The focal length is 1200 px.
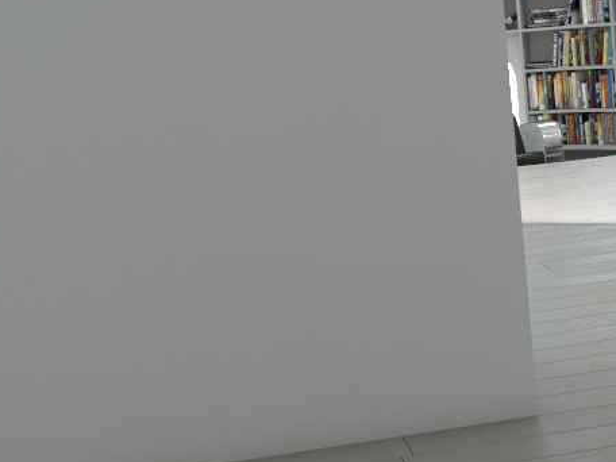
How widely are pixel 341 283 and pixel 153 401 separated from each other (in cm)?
56

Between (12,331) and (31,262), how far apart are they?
177mm

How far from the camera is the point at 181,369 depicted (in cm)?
303

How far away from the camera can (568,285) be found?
14.4ft

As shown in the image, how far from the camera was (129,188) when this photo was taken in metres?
2.92

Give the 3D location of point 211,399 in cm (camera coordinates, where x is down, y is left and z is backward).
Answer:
(42, 24, -305)

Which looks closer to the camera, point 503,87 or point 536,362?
point 503,87

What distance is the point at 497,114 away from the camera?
3014mm

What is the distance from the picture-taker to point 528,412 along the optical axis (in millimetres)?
3174

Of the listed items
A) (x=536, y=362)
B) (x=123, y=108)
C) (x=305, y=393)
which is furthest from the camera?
(x=536, y=362)

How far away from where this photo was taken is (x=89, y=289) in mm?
2956

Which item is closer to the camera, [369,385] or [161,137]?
[161,137]

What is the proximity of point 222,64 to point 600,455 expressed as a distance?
51.2 inches

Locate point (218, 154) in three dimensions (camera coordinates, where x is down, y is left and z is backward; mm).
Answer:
(-188, 221, -2939)

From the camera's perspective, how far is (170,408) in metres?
3.04

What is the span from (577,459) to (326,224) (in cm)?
82

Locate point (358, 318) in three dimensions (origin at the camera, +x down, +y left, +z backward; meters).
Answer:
(0.22, -0.13, -3.06)

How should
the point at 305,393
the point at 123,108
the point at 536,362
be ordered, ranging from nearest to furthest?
the point at 123,108
the point at 305,393
the point at 536,362

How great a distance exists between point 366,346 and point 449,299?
9.6 inches

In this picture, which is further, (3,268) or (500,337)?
(500,337)

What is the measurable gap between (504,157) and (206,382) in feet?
3.10

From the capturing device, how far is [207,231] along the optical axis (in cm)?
297

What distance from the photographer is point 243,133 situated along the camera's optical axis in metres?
2.94
